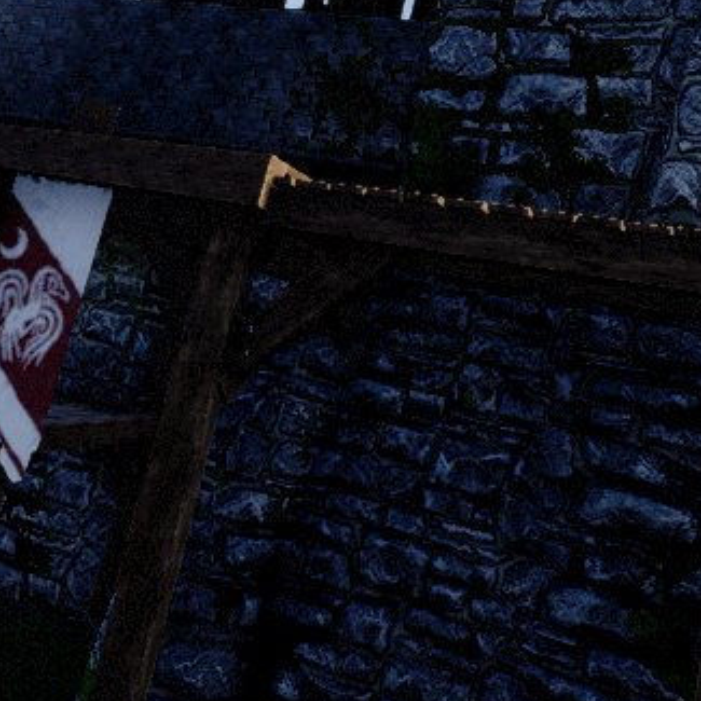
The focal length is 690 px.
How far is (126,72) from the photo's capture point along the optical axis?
12.3m

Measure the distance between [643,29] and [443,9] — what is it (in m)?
2.54

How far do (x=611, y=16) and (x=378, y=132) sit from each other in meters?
4.27

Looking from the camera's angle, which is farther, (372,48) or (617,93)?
(372,48)

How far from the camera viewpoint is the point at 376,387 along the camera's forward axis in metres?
7.45

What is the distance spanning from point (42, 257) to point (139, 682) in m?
3.70

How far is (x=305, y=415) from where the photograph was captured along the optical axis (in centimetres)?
743

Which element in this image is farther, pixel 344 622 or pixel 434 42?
pixel 434 42

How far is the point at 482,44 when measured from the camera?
7810mm

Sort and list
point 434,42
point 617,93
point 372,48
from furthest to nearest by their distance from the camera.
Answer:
point 372,48, point 434,42, point 617,93

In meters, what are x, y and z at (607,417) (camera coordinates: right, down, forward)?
(2.45, 0.61, 6.51)

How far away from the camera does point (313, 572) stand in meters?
7.29

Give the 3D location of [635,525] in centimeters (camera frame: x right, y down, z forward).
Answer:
(256, 152, 625)

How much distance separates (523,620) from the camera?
6.53 metres

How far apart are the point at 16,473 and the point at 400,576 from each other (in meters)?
3.56

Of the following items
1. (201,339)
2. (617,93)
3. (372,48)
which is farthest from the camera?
(372,48)

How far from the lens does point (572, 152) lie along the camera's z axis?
23.9ft

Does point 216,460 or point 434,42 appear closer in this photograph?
point 216,460

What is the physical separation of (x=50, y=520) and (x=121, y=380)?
2512 mm

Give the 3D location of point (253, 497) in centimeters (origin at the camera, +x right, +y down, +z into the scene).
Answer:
(-90, 137, 731)

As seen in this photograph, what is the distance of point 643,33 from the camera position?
7.00 meters

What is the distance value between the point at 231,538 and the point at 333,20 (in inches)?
322

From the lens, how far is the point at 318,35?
11.0m
